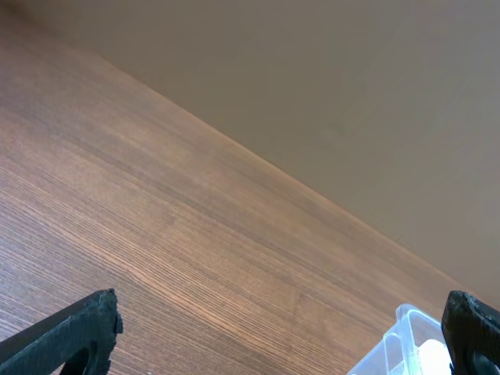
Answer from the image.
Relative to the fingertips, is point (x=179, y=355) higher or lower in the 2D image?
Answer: Lower
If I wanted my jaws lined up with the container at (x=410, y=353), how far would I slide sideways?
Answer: Right by 9.3 cm
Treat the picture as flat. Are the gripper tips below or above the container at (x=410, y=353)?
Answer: Above
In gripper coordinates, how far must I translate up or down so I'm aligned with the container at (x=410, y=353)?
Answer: Down by 14.3 cm
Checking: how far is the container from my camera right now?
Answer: 24.4 cm
